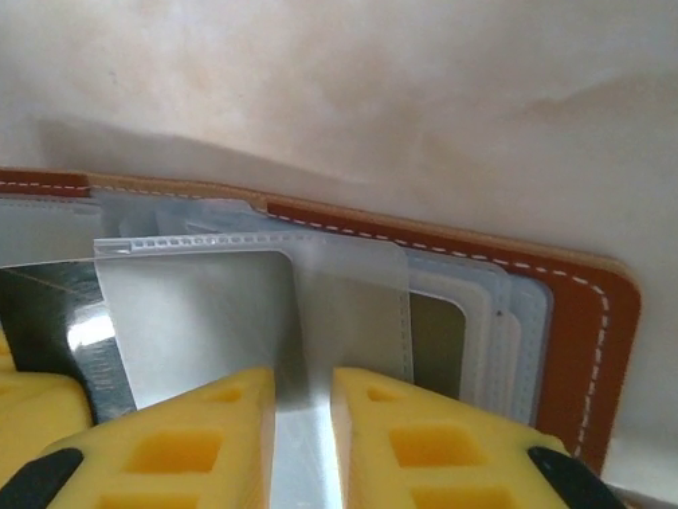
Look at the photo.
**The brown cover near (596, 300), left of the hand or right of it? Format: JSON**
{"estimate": "right"}

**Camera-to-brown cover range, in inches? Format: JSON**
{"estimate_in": 2.7}

